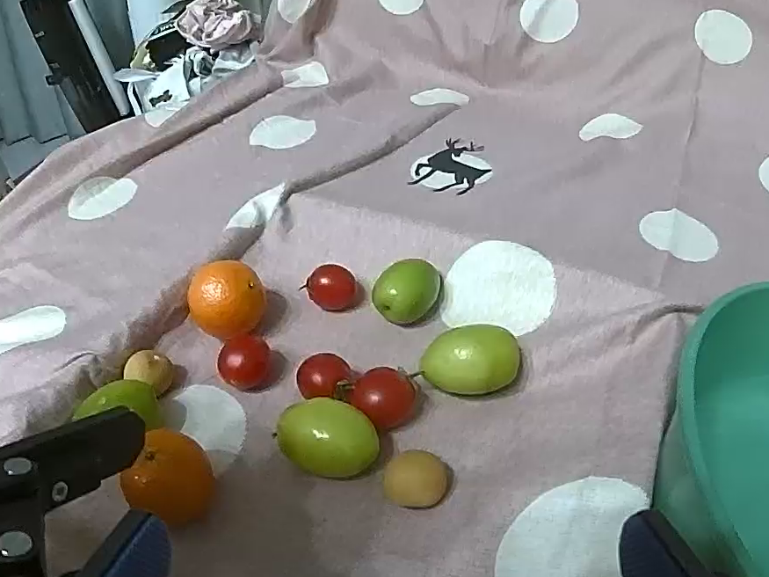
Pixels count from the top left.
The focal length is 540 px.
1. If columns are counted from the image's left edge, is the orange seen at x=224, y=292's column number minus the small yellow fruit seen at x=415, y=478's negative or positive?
negative
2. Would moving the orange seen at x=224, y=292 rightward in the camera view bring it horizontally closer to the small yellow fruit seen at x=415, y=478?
yes
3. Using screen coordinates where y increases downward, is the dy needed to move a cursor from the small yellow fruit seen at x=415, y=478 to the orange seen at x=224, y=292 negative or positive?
negative
